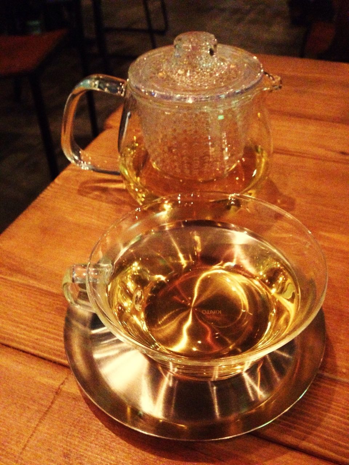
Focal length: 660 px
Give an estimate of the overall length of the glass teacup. 14.6 cm
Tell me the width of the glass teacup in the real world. 10.3 cm
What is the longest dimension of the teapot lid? 8.1 cm
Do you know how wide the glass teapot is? 12.8 cm
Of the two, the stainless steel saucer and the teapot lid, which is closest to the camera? the stainless steel saucer
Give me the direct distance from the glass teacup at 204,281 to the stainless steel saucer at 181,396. 7.5 cm
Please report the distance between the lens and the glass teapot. 38.8 cm
